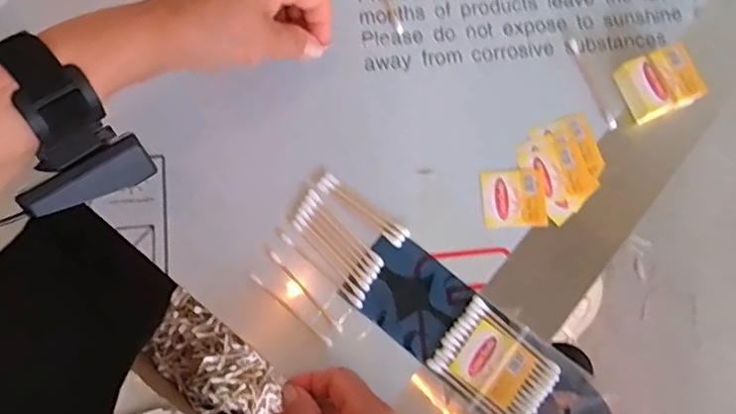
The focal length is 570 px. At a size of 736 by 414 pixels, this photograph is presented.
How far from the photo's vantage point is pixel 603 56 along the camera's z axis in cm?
41.6

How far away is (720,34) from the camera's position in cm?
50.8

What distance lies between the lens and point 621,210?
0.40 meters

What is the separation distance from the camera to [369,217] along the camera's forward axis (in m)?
0.39

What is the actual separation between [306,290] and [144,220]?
0.12 meters

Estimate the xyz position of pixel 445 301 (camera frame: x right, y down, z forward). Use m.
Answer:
(0.053, 0.064, 0.384)

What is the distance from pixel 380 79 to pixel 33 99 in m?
0.23

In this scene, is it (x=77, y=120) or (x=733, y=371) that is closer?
(x=77, y=120)

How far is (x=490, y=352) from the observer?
14.69 inches

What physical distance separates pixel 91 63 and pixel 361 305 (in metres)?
0.21

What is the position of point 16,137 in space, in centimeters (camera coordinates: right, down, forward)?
(-17.1, -3.4, 27.6)

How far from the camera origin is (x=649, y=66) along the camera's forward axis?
1.282 feet

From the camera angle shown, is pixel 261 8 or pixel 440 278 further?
pixel 440 278

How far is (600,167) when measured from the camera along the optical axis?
1.311 feet

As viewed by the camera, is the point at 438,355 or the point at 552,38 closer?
the point at 438,355

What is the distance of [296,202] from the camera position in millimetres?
393

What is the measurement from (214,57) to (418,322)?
0.696ft

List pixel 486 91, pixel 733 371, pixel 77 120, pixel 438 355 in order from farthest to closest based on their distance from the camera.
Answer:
1. pixel 733 371
2. pixel 486 91
3. pixel 438 355
4. pixel 77 120

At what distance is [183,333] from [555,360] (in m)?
0.57

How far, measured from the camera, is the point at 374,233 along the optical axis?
392mm

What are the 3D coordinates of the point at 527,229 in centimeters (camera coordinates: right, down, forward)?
(11.1, 1.6, 39.5)

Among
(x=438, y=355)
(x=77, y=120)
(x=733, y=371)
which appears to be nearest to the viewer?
(x=77, y=120)

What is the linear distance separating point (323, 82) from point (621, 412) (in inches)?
26.88
